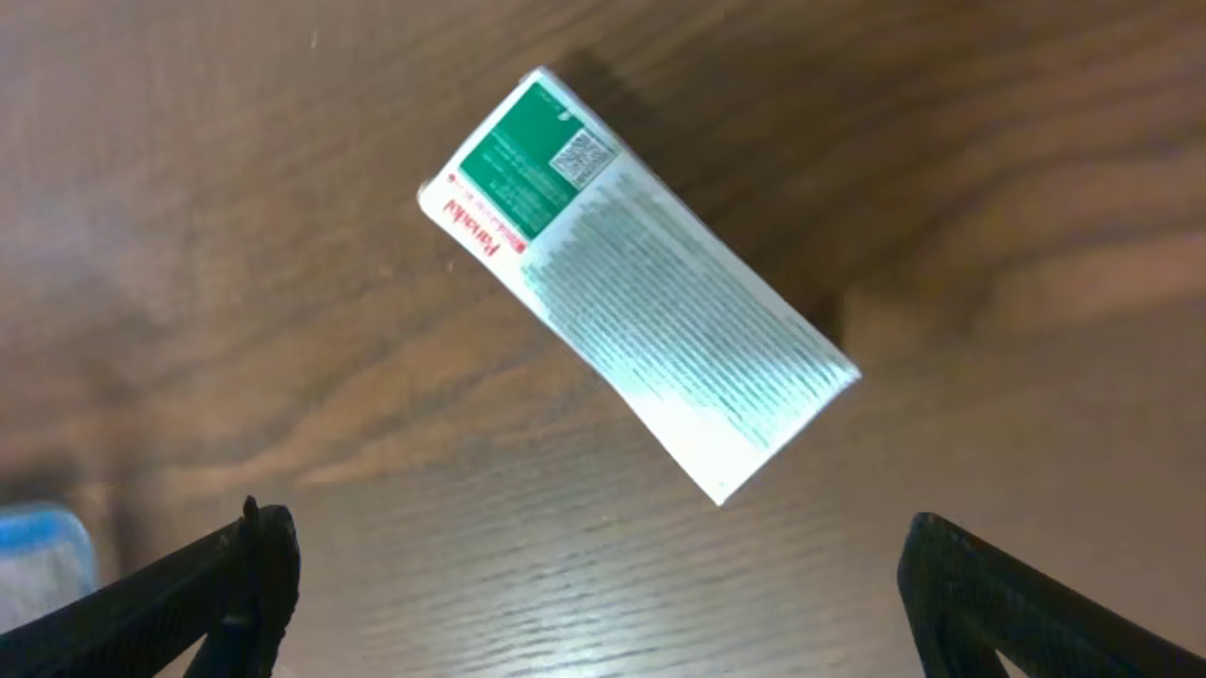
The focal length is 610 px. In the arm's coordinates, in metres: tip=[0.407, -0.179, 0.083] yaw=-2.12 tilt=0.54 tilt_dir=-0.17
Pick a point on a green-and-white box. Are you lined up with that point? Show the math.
Green-and-white box: pixel (722, 368)
Where the gripper would land: (664, 474)
Error right in the picture ≈ 0.018 m
Error up in the picture ≈ 0.032 m
Picture right, in the arm's axes = (cos(yaw), sin(yaw)) = (cos(-2.12), sin(-2.12)) = (-0.522, -0.853)
Picture up, in the arm's axes = (-sin(yaw), cos(yaw)) = (0.853, -0.522)
Move = error right * picture right + error up * picture up = 0.018 * (-0.522, -0.853) + 0.032 * (0.853, -0.522) = (0.018, -0.032) m
New position = tip + move = (0.407, -0.179) + (0.018, -0.032) = (0.425, -0.211) m
Length of the move = sqrt(0.018^2 + (-0.032)^2) = 0.037 m
Lined up (within 0.02 m)? 0.037 >= 0.02, so no
